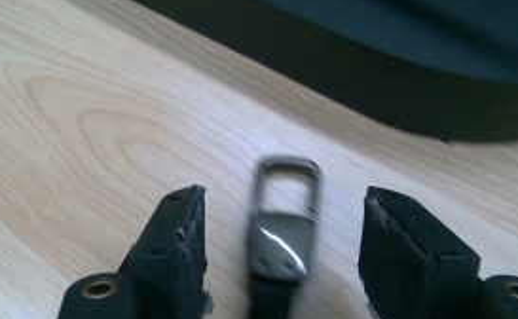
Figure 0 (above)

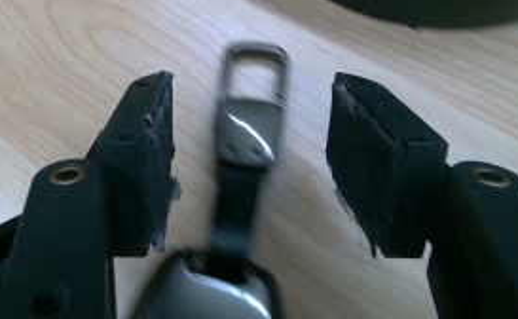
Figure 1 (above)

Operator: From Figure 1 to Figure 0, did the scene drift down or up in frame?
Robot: down
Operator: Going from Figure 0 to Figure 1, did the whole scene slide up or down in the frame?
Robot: up
